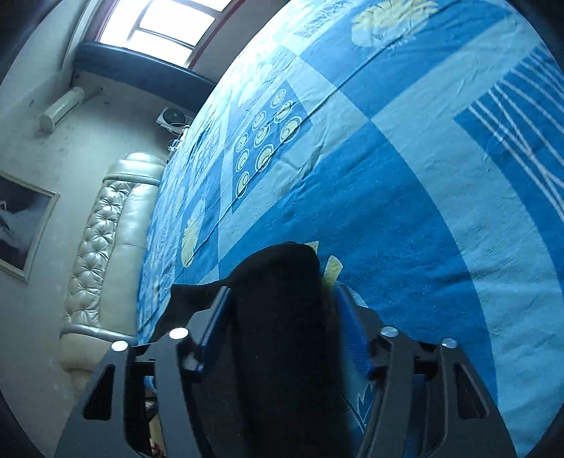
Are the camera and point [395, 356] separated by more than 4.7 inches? no
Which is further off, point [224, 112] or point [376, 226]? point [224, 112]
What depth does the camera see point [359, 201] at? about 4.6 inches
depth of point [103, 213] about 47.3 inches
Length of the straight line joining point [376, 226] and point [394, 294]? about 1.5 inches
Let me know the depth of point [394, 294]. about 3.5 inches
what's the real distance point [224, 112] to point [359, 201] about 21.7 inches
